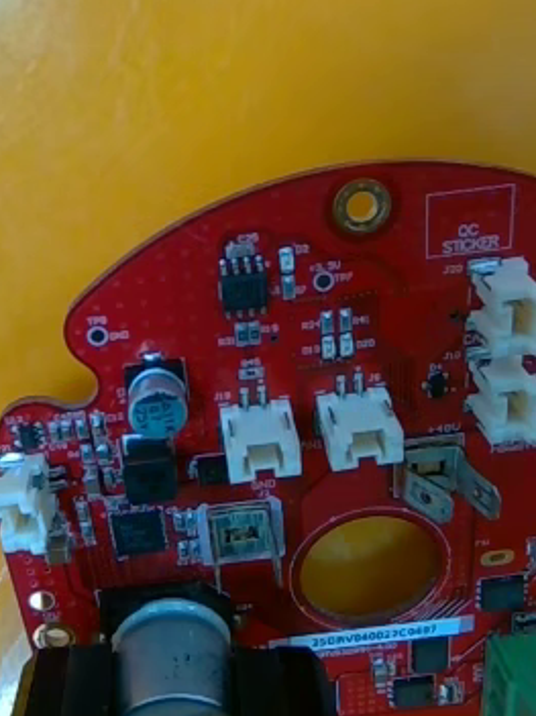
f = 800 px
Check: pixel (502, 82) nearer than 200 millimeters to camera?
yes

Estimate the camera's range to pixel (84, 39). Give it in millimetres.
About 90 millimeters.

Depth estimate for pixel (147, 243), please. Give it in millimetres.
I'd estimate 95 millimeters.

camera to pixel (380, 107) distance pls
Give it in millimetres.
The depth is 98 millimeters.

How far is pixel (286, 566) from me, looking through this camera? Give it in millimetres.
Close to 111 millimeters.

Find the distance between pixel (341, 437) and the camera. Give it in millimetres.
Estimated at 97 millimeters.

